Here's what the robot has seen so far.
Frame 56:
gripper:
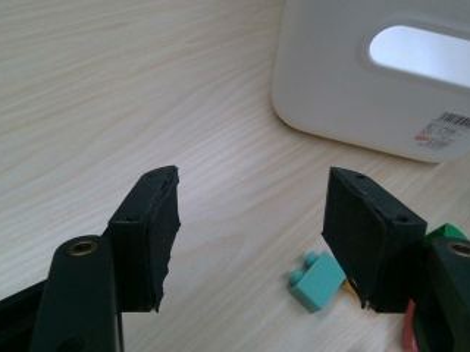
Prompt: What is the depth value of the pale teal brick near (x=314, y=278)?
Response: About 192 mm from the camera.

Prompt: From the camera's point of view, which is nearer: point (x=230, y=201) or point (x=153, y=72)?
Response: That's point (x=230, y=201).

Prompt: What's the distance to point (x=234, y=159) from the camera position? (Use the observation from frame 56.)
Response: Point (x=234, y=159) sits about 247 mm away.

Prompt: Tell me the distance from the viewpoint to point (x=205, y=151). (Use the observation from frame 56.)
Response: Point (x=205, y=151) sits about 246 mm away.

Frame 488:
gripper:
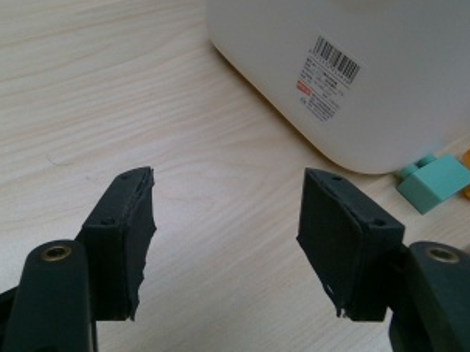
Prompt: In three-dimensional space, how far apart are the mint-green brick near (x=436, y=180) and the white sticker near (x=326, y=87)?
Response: That's roughly 78 mm.

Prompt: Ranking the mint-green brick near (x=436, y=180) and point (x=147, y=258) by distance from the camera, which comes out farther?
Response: My answer is the mint-green brick near (x=436, y=180).

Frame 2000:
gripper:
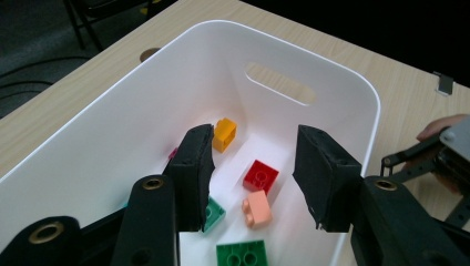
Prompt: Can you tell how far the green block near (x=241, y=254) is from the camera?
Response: I'd estimate 231 mm.

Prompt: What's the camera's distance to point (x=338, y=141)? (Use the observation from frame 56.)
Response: Approximately 274 mm.

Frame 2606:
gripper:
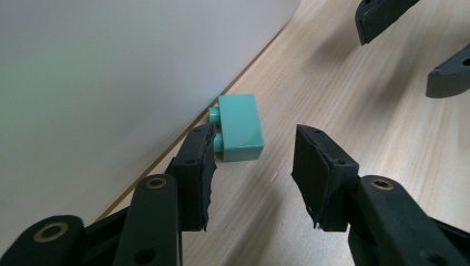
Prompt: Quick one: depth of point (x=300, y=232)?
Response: About 110 mm.

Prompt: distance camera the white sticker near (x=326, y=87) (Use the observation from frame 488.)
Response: That's 163 mm.

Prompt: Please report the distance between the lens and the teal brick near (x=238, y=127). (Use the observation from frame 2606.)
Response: I'd say 116 mm.

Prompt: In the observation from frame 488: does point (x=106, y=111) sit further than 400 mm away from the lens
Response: no

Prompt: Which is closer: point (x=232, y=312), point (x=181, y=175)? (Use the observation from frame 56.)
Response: Should be point (x=232, y=312).

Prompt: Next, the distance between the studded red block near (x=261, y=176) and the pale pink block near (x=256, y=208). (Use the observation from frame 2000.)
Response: Close to 43 mm.

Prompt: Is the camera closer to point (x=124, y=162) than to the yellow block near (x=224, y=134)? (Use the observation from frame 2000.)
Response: yes

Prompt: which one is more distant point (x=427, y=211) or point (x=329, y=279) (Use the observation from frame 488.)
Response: Point (x=427, y=211), by depth.

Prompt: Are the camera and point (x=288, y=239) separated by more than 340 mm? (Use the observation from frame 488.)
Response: no

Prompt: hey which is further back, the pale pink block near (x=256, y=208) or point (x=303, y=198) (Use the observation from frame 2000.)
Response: It would be point (x=303, y=198).

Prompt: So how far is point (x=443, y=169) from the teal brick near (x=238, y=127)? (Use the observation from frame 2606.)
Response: It comes to 118 mm.

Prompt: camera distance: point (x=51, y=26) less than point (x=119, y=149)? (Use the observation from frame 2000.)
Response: no

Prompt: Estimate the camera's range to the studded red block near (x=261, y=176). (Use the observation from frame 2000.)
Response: Around 281 mm.

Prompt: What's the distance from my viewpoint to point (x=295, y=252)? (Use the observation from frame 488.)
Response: The camera is 162 mm from point (x=295, y=252).

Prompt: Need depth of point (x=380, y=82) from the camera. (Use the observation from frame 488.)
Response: I'd say 144 mm.

